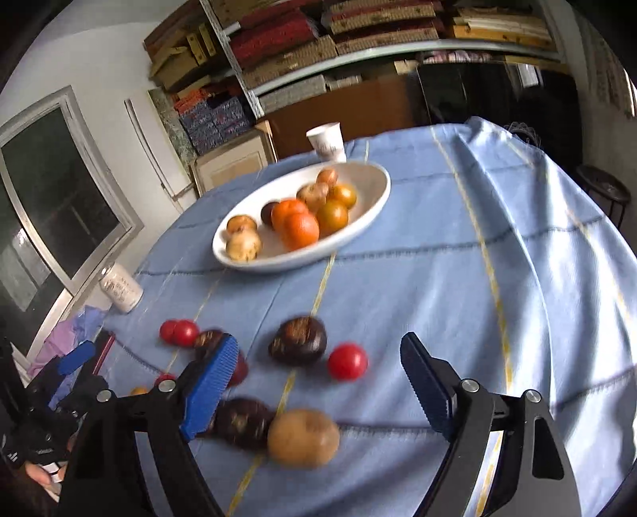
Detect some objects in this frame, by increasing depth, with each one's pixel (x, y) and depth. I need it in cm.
- brown round potato: [307, 438]; 11.3 cm
- dark brown chestnut: [243, 423]; 13.6 cm
- red cherry tomato: [348, 361]; 15.0 cm
- dark brown chestnut: [301, 341]; 17.4 cm
- dark brown chestnut: [207, 341]; 20.4 cm
- red cherry tomato: [185, 332]; 22.4 cm
- red cherry tomato: [166, 330]; 23.4 cm
- brown round potato: [244, 245]; 27.6 cm
- brown round potato: [314, 195]; 31.8 cm
- white oval plate: [372, 182]; 32.0 cm
- brown round potato: [236, 223]; 32.0 cm
- dark brown chestnut: [266, 213]; 32.2 cm
- white can: [124, 292]; 33.7 cm
- brown round potato: [329, 175]; 33.7 cm
- white paper cup: [327, 139]; 43.8 cm
- wooden picture frame: [251, 152]; 127.4 cm

